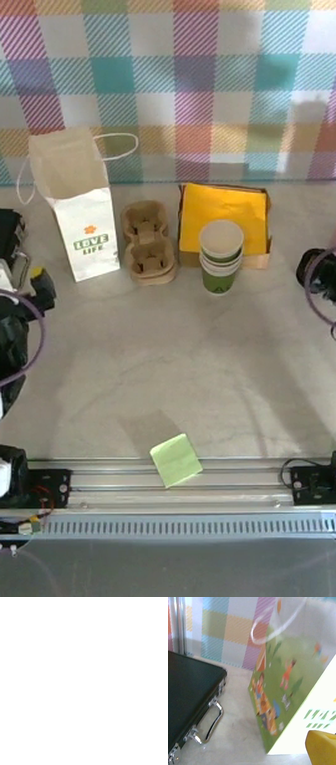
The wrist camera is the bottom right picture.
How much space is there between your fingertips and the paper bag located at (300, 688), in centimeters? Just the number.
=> 15.1
